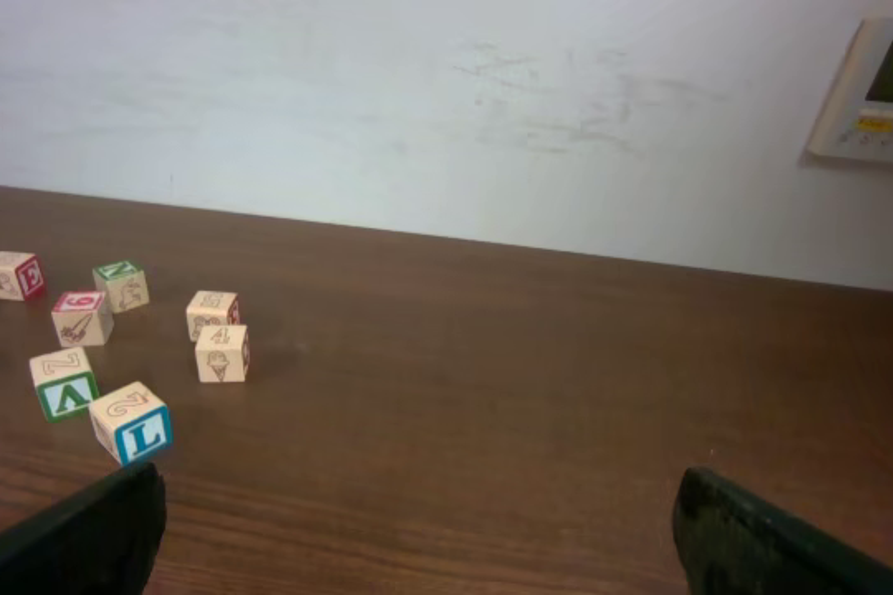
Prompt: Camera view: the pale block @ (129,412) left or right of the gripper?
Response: left

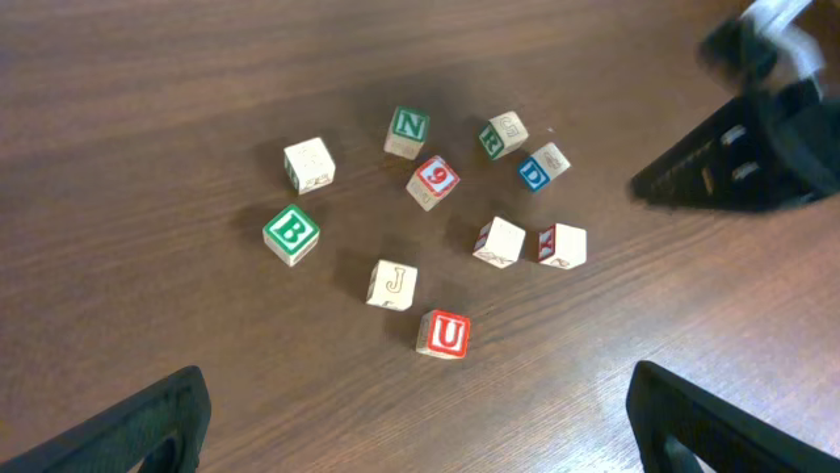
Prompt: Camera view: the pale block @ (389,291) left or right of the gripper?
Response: left

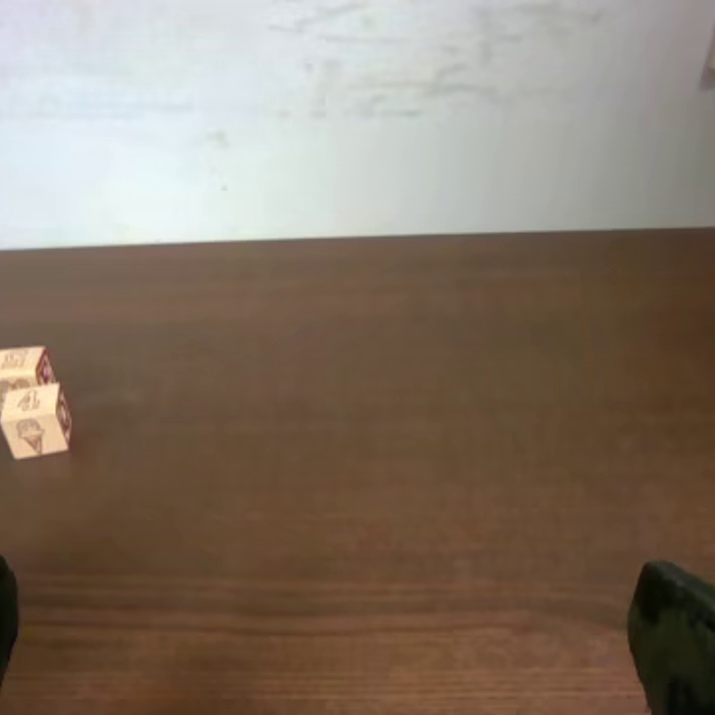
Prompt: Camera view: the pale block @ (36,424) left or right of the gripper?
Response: left

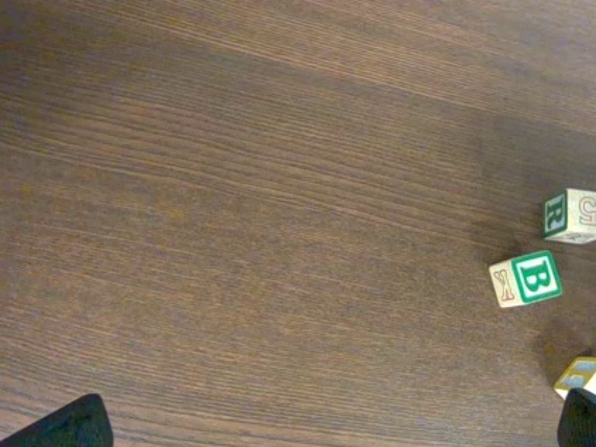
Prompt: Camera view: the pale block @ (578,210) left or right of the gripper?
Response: right

